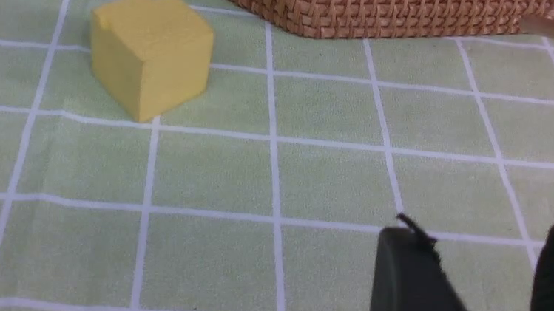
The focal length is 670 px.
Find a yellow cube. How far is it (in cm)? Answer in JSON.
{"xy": [151, 54], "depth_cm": 24.7}
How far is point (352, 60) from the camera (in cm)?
32.4
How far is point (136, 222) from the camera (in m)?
0.240
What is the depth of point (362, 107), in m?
0.302
